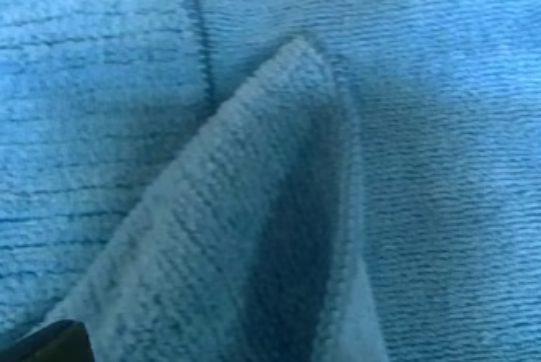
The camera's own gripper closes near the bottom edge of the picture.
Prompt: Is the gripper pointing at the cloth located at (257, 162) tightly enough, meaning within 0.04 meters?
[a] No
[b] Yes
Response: b

